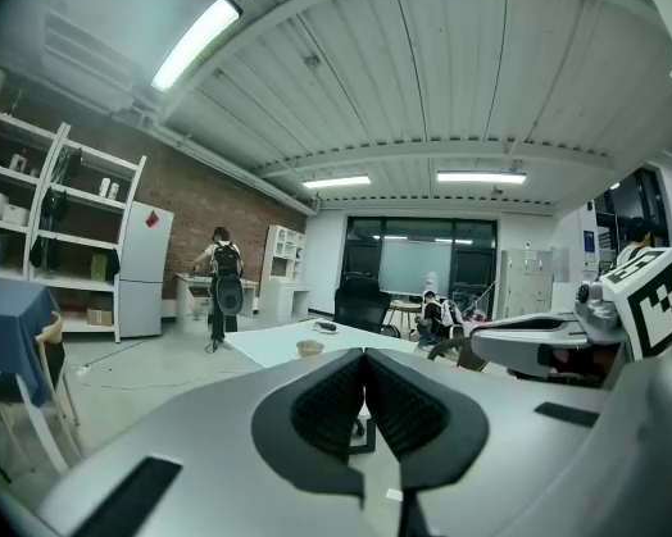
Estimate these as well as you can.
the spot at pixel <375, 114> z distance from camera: 1.77 m.
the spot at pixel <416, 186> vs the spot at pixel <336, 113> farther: The spot at pixel <416, 186>.
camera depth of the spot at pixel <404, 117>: 1.70 m.
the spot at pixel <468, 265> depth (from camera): 3.52 m.
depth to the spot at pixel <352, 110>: 1.77 m.
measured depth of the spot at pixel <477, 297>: 3.37 m.
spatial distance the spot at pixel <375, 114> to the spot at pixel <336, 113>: 0.45 m.
